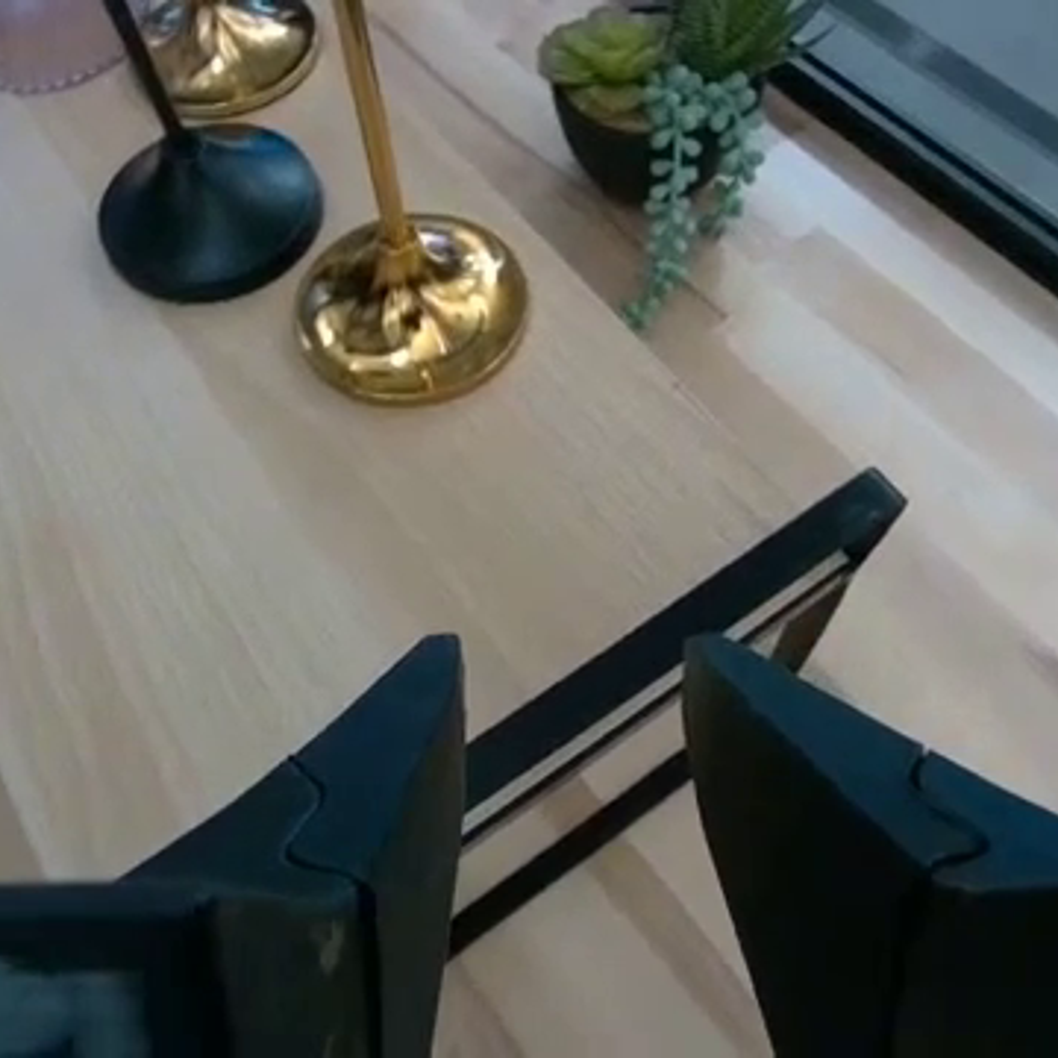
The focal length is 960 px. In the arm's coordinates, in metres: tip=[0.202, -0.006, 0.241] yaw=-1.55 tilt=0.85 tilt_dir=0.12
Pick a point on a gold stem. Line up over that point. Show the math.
Gold stem: pixel (362, 98)
Going straight down, the gripper lands at: (617, 910)
Error right in the picture ≈ -0.046 m
Error up in the picture ≈ 0.146 m
Picture right, in the arm's axes = (cos(yaw), sin(yaw)) = (cos(-1.55), sin(-1.55)) = (0.021, -1.000)
Picture up, in the arm's axes = (-sin(yaw), cos(yaw)) = (1.000, 0.021)
Move = error right · picture right + error up · picture up = -0.046 · (0.021, -1.000) + 0.146 · (1.000, 0.021) = (0.145, 0.049) m
Target = tip + move = (0.202, -0.006) + (0.145, 0.049) = (0.347, 0.043) m
Distance to move = √(0.145² + 0.049²) = 0.153 m
Lined up before moving (within 0.02 m)? 0.153 ≥ 0.02, so no
